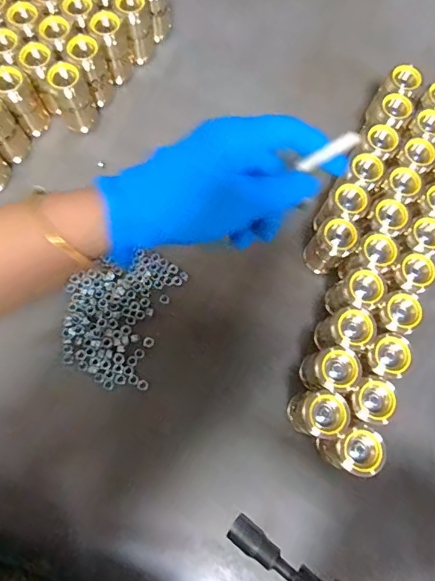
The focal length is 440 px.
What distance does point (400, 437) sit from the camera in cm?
35.7

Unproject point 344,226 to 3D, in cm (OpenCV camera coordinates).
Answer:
(9.8, -5.0, 33.4)

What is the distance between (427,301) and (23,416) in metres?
0.341

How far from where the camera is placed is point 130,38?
1.273 feet

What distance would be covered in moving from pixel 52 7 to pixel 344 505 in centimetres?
48.9

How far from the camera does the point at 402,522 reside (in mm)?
342

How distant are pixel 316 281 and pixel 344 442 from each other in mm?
139

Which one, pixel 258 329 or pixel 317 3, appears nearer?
pixel 258 329

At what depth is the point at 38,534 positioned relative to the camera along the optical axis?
1.070ft

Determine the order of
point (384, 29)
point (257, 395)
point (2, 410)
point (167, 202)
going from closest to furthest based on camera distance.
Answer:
point (167, 202) → point (2, 410) → point (257, 395) → point (384, 29)

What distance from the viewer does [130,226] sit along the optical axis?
242 millimetres

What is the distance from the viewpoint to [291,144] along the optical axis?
0.257 metres

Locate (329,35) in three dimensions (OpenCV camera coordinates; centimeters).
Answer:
(12.0, -27.2, 44.5)

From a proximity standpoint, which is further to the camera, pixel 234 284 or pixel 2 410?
pixel 234 284

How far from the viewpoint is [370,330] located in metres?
0.316

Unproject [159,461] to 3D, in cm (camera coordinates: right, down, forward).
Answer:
(-4.5, 13.3, 35.9)

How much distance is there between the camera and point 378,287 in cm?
32.7

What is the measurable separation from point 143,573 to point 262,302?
0.728 feet

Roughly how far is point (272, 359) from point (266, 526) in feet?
0.416

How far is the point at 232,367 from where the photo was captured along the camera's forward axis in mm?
379

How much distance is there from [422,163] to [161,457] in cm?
31.9

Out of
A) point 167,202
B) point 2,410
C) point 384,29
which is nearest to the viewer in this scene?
point 167,202

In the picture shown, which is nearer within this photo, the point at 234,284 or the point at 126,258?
the point at 126,258
